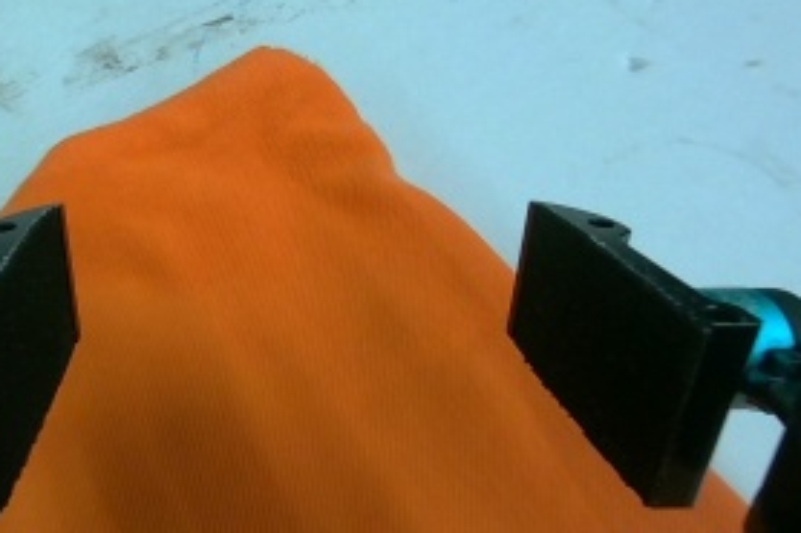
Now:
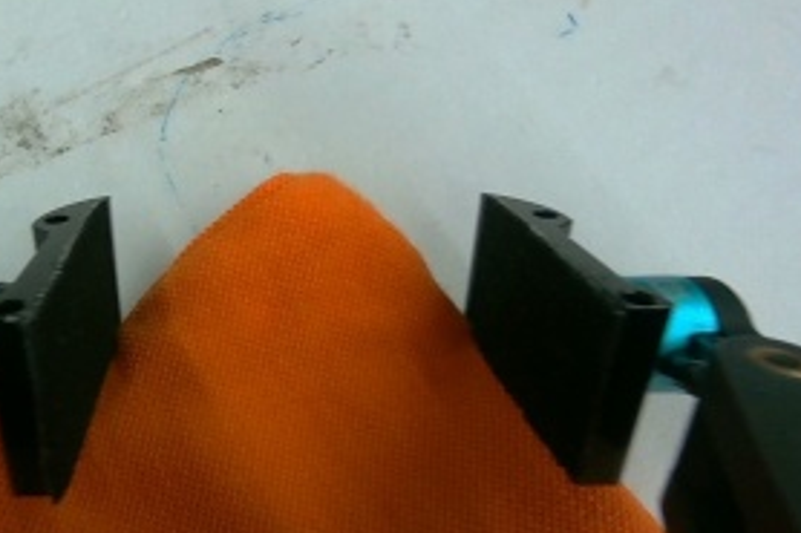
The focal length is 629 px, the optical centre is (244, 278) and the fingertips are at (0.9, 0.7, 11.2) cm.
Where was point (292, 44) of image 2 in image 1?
[278, 7]
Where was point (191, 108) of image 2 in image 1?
[213, 44]
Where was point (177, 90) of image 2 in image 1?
[204, 35]
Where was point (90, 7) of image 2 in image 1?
out of view
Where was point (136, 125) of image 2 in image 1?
[179, 54]
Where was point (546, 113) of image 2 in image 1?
[438, 43]
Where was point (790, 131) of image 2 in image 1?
[592, 50]
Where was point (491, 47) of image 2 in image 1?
[406, 6]
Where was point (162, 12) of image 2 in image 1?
out of view
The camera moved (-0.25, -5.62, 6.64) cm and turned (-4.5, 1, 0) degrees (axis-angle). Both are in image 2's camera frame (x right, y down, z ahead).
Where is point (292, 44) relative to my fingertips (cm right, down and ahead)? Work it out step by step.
In image 1: (278, 7)
Lens distortion: small
Without the rotation = (278, 7) rotated by (4.5, -1, 0) degrees = (268, -54)
Parallax in y = -54 - 44 = -98 px
Pixels from centre = -54 - 278 = -332 px
Depth = (focal length * move down - pixels from centre * move ahead) / parallax = (629 * (-5.62) - (-332) * 6.64) / (-98) = (-3534.98 - (-2204.48)) / (-98) = -1330.5 / (-98) = 13.6 cm
Right of the camera = (x - centre x) * depth / focal length = (292 - 244) * 13.6 / 629 = 1.0 cm
Down from the camera = (y - centre y) * depth / focal length = (44 - 278) * 13.6 / 629 = -5.1 cm
Offset = (right, down, depth) - fingertips = (1.0, -5.1, 13.6) - (0.9, 0.7, 11.2) = (0.1, -5.8, 2.4) cm
Between the fingers? no
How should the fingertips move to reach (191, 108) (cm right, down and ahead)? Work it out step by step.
In image 1: (213, 44)
Lens distortion: small
Without the rotation = (213, 44) rotated by (4.5, -1, 0) degrees = (201, -14)
Parallax in y = -14 - 108 = -122 px
Pixels from centre = -14 - 278 = -292 px
Depth = (focal length * move down - pixels from centre * move ahead) / parallax = (629 * (-5.62) - (-292) * 6.64) / (-122) = (-3534.98 - (-1938.88)) / (-122) = -1596.1 / (-122) = 13.1 cm
Right of the camera = (x - centre x) * depth / focal length = (191 - 244) * 13.1 / 629 = -1.1 cm
Down from the camera = (y - centre y) * depth / focal length = (108 - 278) * 13.1 / 629 = -3.5 cm
Offset = (right, down, depth) - fingertips = (-1.1, -3.5, 13.1) - (0.9, 0.7, 11.2) = (-2.0, -4.2, 1.9) cm
Between the fingers? no
